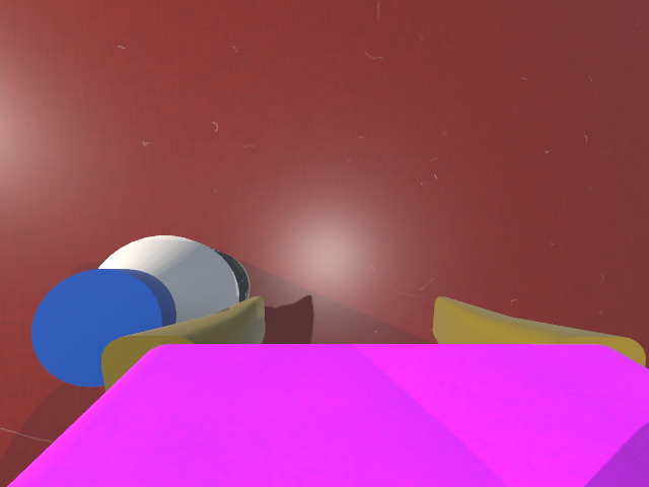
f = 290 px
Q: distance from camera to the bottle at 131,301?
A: about 7.8cm
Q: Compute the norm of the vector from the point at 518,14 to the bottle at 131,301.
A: about 44.0cm
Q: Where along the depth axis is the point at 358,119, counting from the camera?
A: about 27.0cm
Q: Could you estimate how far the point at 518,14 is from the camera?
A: about 31.7cm
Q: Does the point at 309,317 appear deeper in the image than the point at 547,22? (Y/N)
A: N
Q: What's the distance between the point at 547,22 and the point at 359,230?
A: about 32.2cm
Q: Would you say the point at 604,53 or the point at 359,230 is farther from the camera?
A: the point at 604,53
